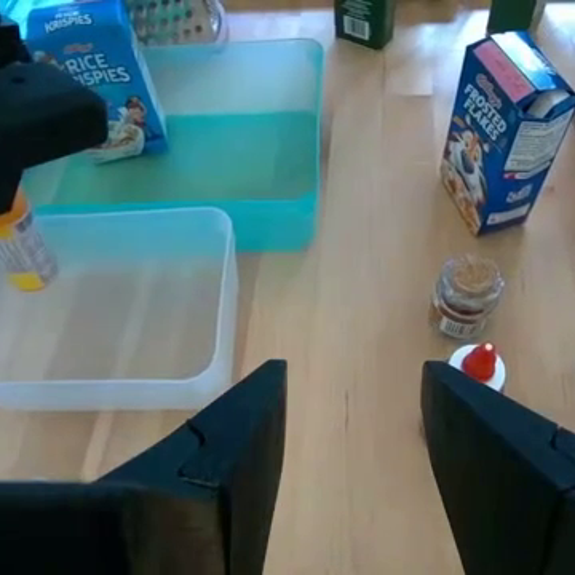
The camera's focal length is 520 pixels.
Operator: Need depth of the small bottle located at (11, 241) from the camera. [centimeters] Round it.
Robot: 32 cm
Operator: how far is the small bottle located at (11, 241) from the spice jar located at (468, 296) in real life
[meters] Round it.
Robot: 0.28 m
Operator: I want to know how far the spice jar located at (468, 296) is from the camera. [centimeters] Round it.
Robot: 32 cm
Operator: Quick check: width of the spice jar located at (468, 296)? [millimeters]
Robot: 37 mm
